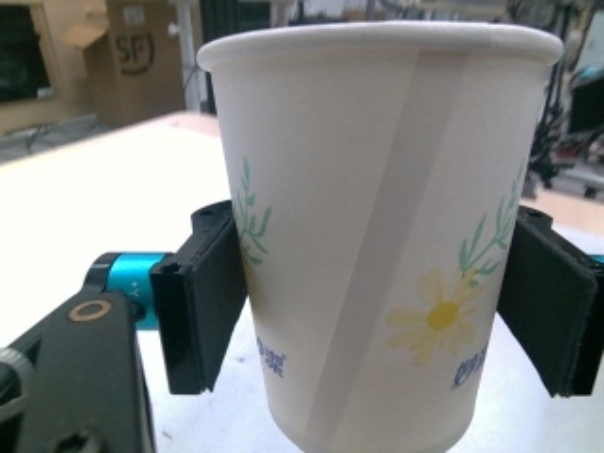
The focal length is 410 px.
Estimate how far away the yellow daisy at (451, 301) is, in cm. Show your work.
Real size ≈ 1.6 cm
Endpoints: (412, 350), (475, 272)
Size in the image = √((475 − 412)² + (350 − 272)²) = 100 px
Distance from the camera = focal length × real size / size in the image = 410 × 1.6 / 100 = 6.6 cm
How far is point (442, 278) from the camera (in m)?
0.062
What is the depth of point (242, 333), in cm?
19.7
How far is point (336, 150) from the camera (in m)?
0.056
